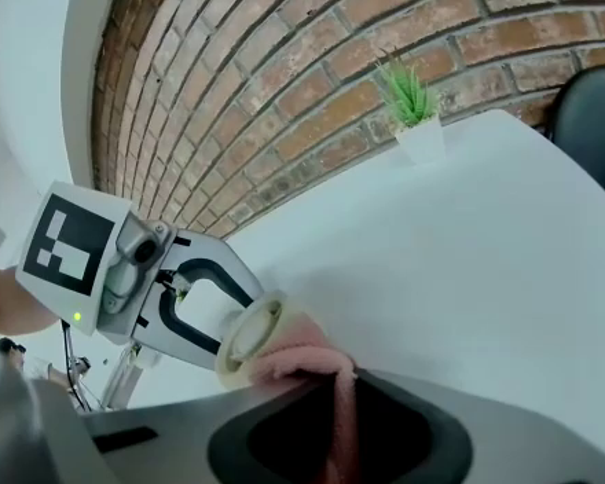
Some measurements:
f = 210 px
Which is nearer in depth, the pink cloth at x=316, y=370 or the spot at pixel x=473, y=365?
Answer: The spot at pixel x=473, y=365
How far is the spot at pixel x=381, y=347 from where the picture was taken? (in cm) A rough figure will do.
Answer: About 11 cm
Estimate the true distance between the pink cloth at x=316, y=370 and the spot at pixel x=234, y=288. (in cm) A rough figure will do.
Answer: About 11 cm
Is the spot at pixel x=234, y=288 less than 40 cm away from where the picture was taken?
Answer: Yes
